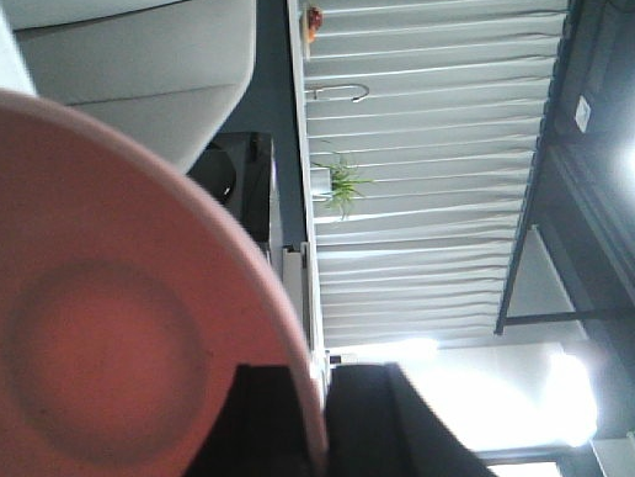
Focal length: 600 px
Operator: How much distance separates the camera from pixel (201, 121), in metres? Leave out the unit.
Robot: 1.019
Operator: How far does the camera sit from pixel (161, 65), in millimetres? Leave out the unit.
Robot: 991
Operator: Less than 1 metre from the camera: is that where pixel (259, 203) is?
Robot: no
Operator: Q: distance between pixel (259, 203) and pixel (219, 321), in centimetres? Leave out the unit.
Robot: 180.6
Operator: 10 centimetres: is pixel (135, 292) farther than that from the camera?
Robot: yes
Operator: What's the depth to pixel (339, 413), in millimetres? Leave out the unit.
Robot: 97
